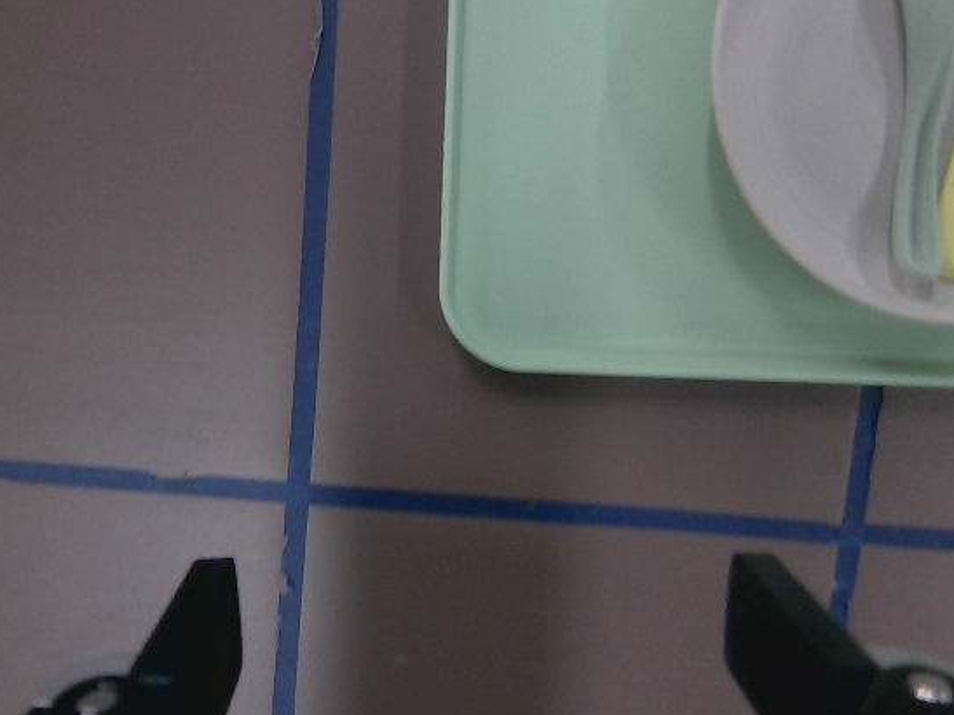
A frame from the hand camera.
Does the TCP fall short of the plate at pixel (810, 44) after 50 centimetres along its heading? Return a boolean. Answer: False
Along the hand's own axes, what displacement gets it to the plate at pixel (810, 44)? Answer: The gripper should go 13.9 centimetres to the right, 13.8 centimetres up and 20.2 centimetres forward.
